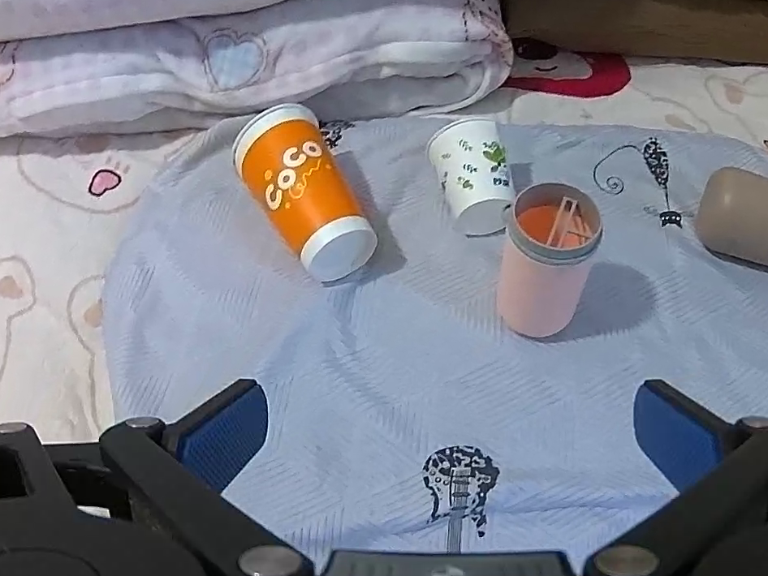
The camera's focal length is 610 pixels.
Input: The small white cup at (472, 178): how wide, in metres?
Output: About 0.06 m
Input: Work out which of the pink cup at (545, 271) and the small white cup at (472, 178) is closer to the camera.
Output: The pink cup
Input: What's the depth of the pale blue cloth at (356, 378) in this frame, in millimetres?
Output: About 421 mm
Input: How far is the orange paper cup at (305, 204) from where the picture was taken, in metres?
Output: About 0.44 m
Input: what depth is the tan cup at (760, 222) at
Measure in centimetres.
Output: About 45 cm
